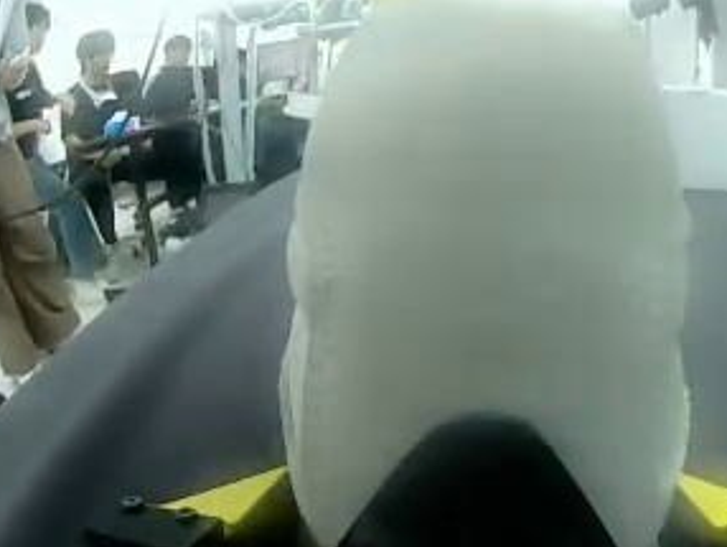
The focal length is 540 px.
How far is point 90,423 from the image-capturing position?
0.611ft

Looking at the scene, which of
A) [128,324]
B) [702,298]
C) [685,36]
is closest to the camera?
[702,298]

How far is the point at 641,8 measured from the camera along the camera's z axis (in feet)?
12.61

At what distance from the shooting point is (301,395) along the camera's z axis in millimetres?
80

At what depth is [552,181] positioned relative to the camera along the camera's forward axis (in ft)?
0.21

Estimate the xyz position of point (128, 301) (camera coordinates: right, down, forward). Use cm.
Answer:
(-14.3, 1.5, 30.2)

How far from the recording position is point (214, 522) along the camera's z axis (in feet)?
0.27

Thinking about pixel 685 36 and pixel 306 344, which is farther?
pixel 685 36

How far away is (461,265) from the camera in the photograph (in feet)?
0.23

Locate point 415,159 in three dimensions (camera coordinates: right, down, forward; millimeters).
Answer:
(7, -15, 69)

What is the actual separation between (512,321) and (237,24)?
6.997 feet

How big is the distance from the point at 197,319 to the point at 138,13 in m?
4.41

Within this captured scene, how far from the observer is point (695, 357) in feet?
0.60

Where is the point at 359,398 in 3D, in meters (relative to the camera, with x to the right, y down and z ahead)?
(-0.001, 0.018, 0.076)

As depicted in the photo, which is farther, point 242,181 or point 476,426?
point 242,181

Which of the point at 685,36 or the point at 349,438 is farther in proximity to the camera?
the point at 685,36

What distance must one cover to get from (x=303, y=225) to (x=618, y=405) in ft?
0.17

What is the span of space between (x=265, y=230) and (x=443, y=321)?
0.35 meters

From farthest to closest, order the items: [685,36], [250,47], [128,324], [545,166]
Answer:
1. [685,36]
2. [250,47]
3. [128,324]
4. [545,166]

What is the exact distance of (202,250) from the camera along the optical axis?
0.38 m

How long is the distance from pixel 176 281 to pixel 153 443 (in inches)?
6.50

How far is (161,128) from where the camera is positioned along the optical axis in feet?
7.12
